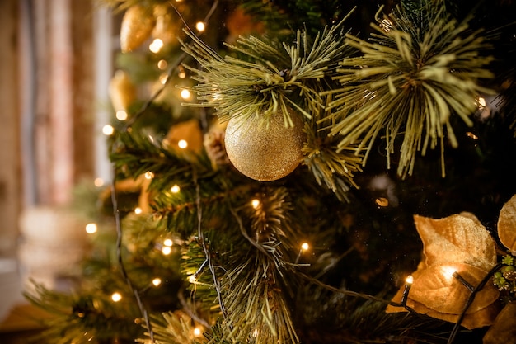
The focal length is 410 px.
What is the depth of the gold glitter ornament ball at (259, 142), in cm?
32.6
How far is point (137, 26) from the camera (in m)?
0.519
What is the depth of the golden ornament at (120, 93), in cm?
80.5
